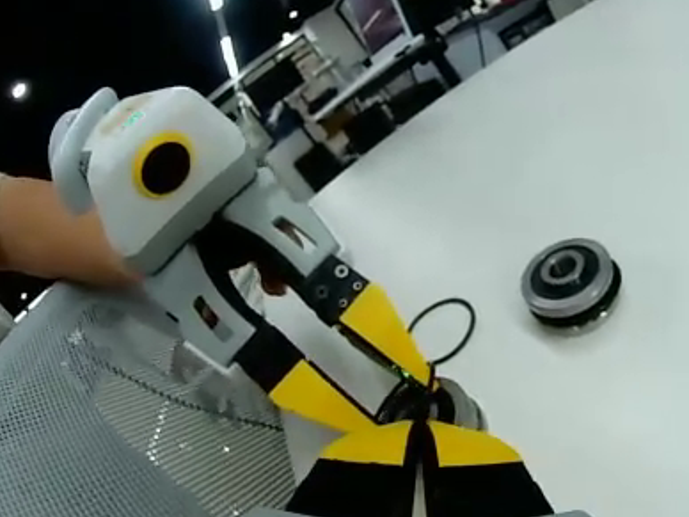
The point at (302,222) or the point at (244,50): which one is nearer the camera?
A. the point at (244,50) B. the point at (302,222)
B
Along the viewing direction, how far away is the point at (137,102)?
A. 19.3 cm B. 27.0 cm C. 13.7 cm
C
which is deeper the point at (583,445) or the point at (270,127)
A. the point at (583,445) B. the point at (270,127)
B
Quick one: depth of the point at (300,116)?
A. 93.6 cm B. 333.3 cm C. 49.6 cm D. 176.7 cm
B
